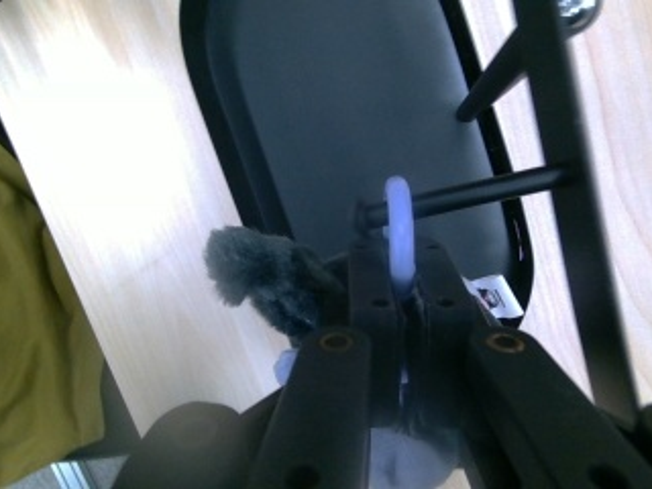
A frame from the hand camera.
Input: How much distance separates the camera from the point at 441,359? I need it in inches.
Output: Around 3.1 inches.
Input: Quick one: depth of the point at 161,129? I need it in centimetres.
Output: Around 29.9 centimetres.
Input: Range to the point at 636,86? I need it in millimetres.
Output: Around 237 millimetres.
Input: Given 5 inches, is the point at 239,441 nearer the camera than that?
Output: Yes.
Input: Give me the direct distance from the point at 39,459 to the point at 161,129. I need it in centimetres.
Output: Around 36.8 centimetres.
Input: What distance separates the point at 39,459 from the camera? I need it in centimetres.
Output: Around 45.1 centimetres.
